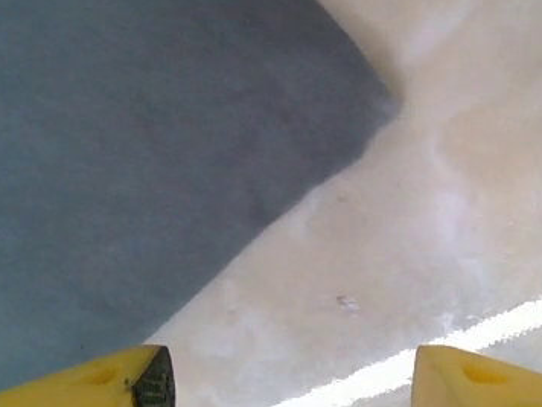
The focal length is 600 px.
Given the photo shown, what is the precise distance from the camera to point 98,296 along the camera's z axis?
186 millimetres

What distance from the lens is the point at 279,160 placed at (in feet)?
0.51

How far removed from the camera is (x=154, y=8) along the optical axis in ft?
0.50

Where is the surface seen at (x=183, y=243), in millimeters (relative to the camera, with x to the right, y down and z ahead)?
(-25, 11, 172)

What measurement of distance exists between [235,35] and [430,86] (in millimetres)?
50

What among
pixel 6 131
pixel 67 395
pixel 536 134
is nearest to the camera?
pixel 67 395

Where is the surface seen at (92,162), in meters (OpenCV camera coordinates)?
(-0.051, -0.012, 0.172)

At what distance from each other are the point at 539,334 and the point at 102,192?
4.84 inches

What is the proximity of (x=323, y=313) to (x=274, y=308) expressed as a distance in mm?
14

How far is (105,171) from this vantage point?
172 millimetres

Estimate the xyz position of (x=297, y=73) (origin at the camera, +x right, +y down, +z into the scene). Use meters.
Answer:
(0.007, -0.032, 0.146)

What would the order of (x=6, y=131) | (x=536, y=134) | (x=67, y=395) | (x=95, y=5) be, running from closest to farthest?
(x=67, y=395) < (x=536, y=134) < (x=95, y=5) < (x=6, y=131)

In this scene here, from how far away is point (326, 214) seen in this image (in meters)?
0.16

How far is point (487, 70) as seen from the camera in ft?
0.44

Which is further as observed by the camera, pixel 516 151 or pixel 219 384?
pixel 219 384

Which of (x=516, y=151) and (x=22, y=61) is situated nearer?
(x=516, y=151)

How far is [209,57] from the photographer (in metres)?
0.15

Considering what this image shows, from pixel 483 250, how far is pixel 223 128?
0.238 feet

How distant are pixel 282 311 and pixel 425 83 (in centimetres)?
7.4

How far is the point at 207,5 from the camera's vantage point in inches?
5.79

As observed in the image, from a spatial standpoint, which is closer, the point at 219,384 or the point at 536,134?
the point at 536,134

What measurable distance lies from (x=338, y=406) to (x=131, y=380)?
0.11 metres

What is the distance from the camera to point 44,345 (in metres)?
0.20
